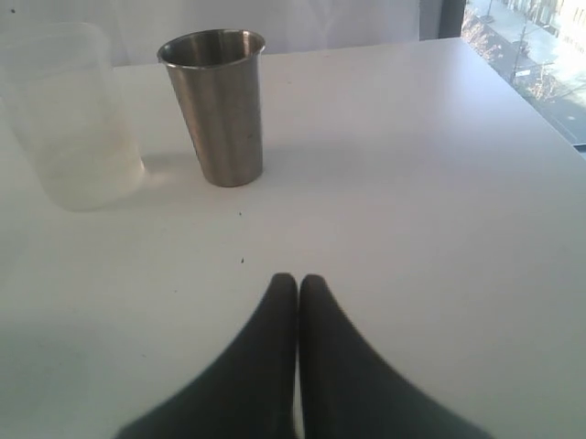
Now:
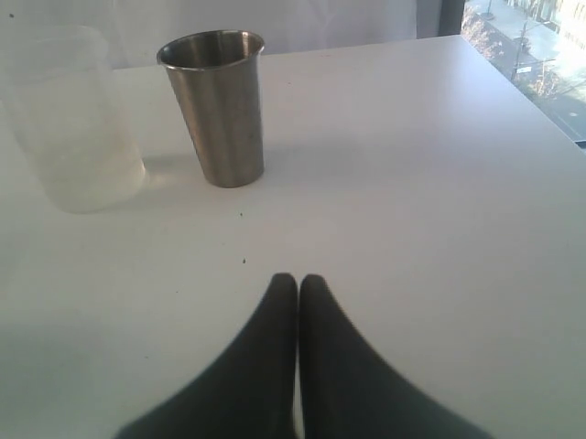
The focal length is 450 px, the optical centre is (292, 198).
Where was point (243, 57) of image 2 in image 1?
[243, 56]
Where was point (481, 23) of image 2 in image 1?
[480, 26]
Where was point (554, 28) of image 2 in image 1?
[553, 32]
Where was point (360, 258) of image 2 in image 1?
[359, 259]
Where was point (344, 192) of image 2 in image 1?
[344, 193]
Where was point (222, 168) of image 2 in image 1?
[221, 168]
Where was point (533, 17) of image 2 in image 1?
[532, 21]
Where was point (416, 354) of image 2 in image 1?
[414, 356]
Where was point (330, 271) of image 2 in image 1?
[330, 271]
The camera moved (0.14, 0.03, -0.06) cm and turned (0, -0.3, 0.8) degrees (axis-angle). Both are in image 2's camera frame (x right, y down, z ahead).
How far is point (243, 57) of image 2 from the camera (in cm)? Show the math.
Match in image 1: (243, 56)
Lens distortion: small
With the camera's turn undone = (243, 56) rotated by (0, 0.3, -0.8) degrees = (243, 57)
Shift in x = 243 − 243 = 0 px, too small to triangulate
Depth by eye ≈ 41.2 cm
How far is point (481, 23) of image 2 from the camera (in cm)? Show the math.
Match in image 1: (480, 26)
Lens distortion: small
With the camera's turn undone = (480, 26) rotated by (0, 0.3, -0.8) degrees = (480, 23)
Shift in x = 480 − 481 = -1 px, too small to triangulate
Depth by eye ≈ 201.7 cm
